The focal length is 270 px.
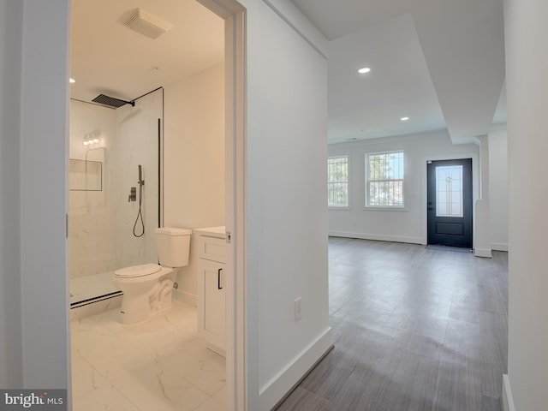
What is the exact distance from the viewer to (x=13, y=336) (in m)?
0.62

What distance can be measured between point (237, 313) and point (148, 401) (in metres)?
0.83

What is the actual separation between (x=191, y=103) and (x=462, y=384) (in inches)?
132

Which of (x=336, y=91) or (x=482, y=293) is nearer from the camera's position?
(x=482, y=293)

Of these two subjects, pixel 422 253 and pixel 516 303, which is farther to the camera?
pixel 422 253

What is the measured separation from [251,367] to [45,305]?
0.99m

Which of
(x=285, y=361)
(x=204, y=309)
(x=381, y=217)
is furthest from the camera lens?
(x=381, y=217)

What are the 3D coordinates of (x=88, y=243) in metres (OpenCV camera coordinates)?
(-2.49, 0.51, 3.59)

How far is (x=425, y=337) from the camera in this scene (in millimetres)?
2232

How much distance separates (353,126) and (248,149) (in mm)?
5059

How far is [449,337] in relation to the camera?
2232mm

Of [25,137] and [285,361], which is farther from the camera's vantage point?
[285,361]

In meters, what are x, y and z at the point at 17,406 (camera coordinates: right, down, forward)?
(-0.61, 0.47, 0.63)

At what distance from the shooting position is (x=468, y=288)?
3.46m

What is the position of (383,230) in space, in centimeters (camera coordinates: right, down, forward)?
(288, 67, 707)

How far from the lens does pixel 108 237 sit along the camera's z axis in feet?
12.1

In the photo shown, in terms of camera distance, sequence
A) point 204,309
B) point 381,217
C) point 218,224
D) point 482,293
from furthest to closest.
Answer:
1. point 381,217
2. point 482,293
3. point 218,224
4. point 204,309

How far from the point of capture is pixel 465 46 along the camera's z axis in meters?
2.18

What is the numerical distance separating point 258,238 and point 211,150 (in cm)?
167

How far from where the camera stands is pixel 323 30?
1981 mm

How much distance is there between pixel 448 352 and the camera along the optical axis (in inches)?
79.5

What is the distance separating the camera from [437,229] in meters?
6.41

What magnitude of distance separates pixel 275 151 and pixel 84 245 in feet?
10.9
